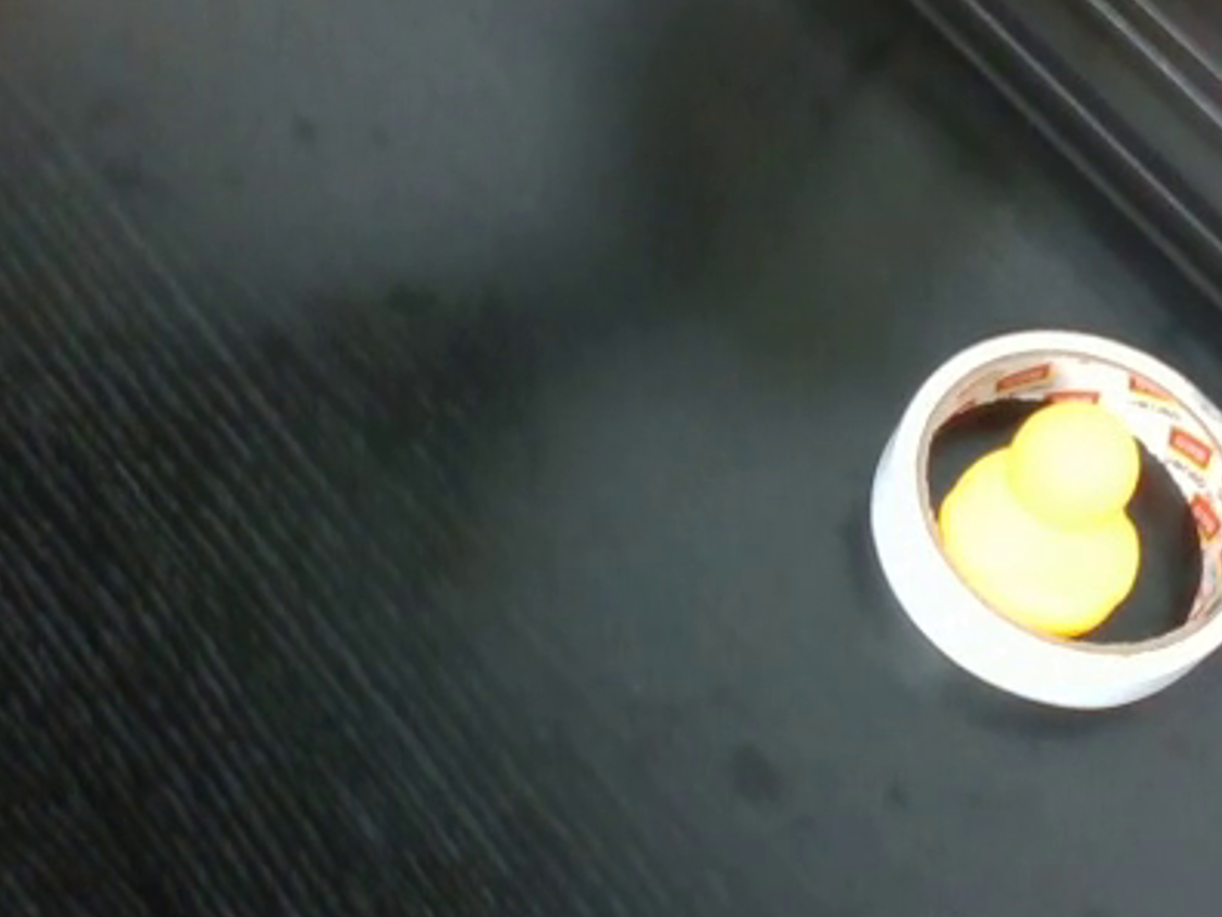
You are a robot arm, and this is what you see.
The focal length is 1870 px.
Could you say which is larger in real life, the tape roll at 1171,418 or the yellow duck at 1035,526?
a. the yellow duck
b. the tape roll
b
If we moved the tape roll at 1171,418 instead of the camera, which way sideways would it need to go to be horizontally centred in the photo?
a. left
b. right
a
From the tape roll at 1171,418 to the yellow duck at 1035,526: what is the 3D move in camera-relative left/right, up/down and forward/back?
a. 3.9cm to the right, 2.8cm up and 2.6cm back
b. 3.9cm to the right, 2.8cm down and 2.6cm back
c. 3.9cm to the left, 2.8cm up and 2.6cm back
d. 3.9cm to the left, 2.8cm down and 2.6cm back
d
